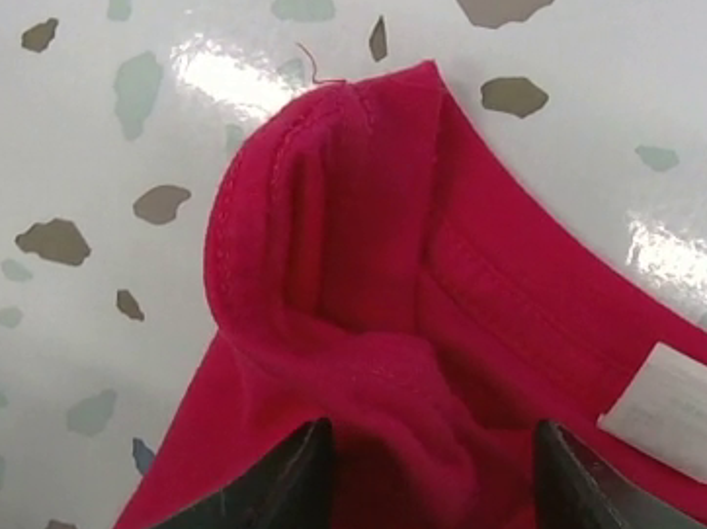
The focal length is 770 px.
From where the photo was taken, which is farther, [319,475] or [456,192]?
[456,192]

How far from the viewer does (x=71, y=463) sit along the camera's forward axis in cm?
19.5

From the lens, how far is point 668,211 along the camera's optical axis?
0.514ft

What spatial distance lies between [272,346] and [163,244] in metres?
0.048

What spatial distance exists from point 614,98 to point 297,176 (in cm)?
6.8

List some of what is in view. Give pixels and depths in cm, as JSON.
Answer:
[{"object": "collar", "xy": [381, 260], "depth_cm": 16.1}, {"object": "white neck tag", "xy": [690, 410], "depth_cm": 14.9}]

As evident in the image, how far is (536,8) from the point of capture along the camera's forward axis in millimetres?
163

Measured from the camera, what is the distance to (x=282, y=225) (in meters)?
0.146

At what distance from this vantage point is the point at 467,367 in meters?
0.162

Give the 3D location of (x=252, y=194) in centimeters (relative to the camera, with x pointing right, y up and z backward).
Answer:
(-1.8, 1.2, -14.2)

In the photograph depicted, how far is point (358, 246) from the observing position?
0.160 m

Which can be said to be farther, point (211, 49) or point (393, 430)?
point (211, 49)

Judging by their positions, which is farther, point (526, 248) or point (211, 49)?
point (211, 49)

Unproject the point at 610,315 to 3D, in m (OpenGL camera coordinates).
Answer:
(0.053, -0.010, -0.155)

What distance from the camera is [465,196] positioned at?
16.4 cm

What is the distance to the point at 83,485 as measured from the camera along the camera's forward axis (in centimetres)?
19.4

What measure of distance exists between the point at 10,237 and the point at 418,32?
0.109 metres

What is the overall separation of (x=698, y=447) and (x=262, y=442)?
95 mm
